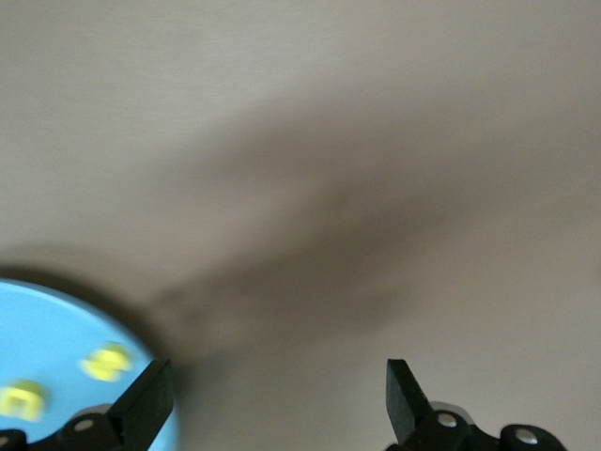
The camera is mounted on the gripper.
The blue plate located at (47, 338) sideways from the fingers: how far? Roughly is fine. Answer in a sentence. Relative to the jaws, the side-to-side position of the blue plate located at (47, 338) is 0.15 meters left.
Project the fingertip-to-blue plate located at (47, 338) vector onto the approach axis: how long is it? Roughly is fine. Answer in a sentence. Projected onto the approach axis, the distance from the fingertips to the blue plate located at (47, 338) comes to 0.06 meters.
